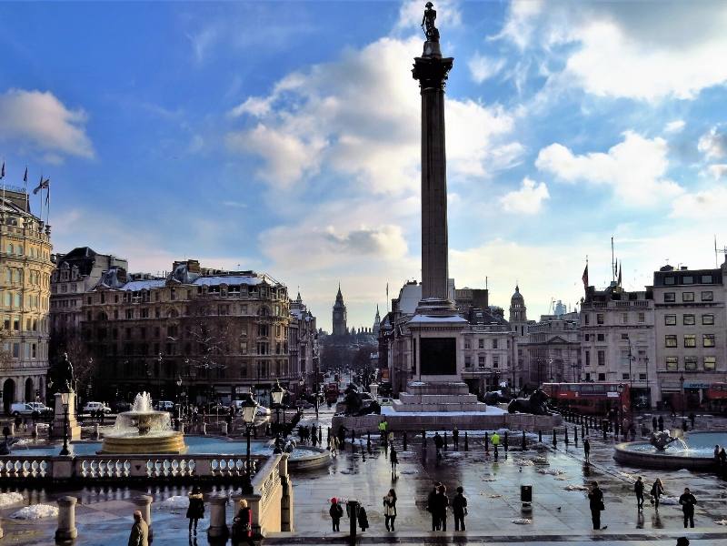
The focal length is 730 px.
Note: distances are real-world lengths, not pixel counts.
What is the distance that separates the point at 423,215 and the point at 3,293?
4395cm

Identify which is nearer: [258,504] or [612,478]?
[258,504]

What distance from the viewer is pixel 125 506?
22.4 m

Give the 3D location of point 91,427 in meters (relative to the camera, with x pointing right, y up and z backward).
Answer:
(-19.90, -11.26, -53.38)

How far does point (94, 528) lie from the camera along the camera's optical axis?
64.0 ft

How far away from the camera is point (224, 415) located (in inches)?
2606

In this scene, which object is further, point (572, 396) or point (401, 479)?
point (572, 396)

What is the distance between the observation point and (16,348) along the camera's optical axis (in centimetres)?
7362

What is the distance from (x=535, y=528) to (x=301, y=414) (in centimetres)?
4653

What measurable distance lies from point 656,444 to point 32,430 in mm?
39860

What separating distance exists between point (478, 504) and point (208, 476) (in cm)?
958

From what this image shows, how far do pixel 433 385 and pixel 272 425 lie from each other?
12402 mm

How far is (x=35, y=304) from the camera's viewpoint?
7762cm

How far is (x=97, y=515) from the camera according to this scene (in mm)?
21094

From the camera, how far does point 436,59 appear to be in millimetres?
56781

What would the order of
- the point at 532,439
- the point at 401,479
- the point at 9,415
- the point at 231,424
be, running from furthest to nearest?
the point at 9,415
the point at 231,424
the point at 532,439
the point at 401,479

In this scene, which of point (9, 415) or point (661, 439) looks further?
point (9, 415)

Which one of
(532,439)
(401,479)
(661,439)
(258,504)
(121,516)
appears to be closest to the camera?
(258,504)

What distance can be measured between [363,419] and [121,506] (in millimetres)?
27906

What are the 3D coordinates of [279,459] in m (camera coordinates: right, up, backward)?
(-2.71, -5.99, -23.53)

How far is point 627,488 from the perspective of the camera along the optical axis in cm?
2862

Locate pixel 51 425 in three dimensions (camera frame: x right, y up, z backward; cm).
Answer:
(-2018, -984, -4719)

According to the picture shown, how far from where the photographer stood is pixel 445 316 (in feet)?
178
